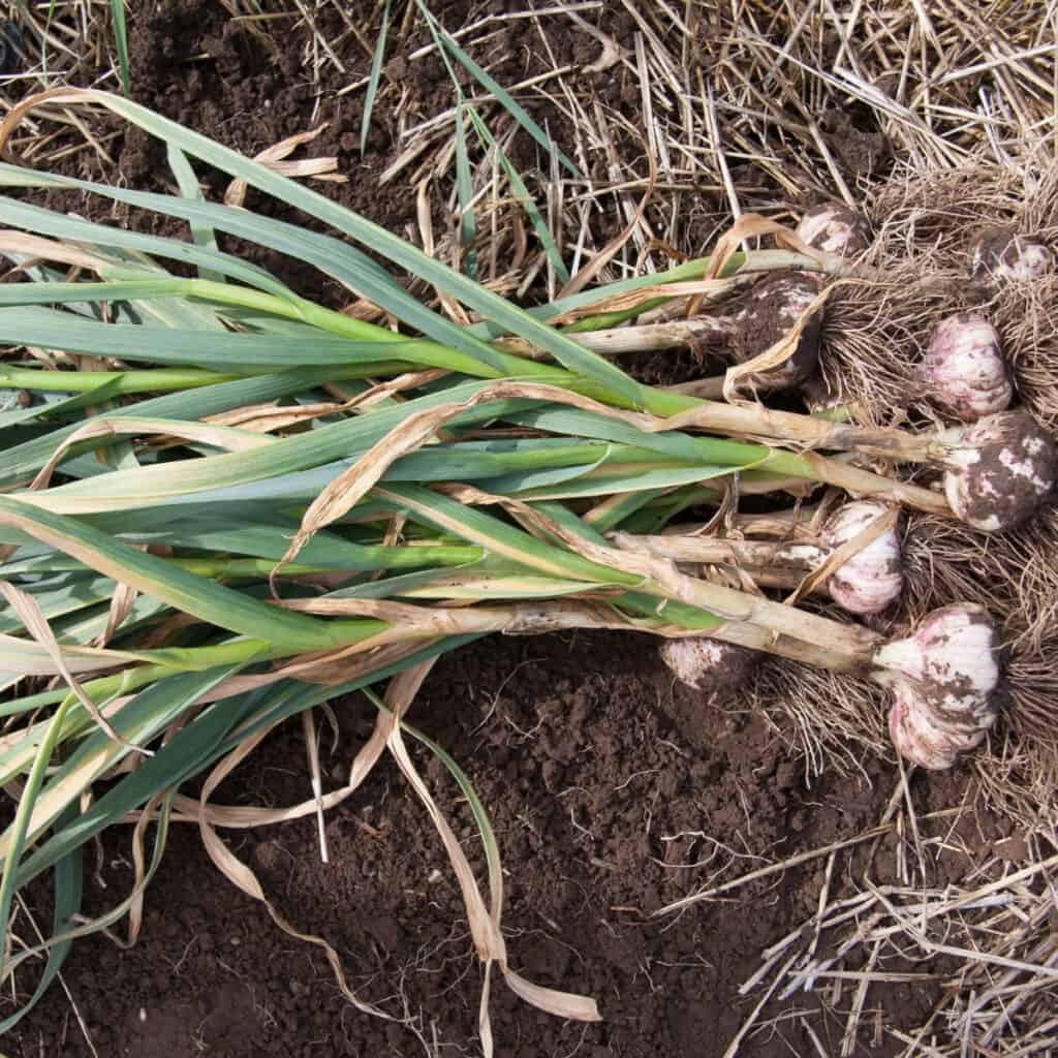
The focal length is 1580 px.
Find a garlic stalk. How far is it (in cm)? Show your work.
Location: (803, 558)
Endpoints: (613, 538), (902, 564)
Size in pixels = √((902 - 613)² + (564 - 538)²) = 290 px
Actual size ≈ 12.0 cm
Distance = focal length · actual size / size in pixels = 1580 · 12.0 / 290 = 65.4 cm
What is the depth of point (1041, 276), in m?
0.647
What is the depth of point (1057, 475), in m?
0.638
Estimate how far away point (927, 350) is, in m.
0.654
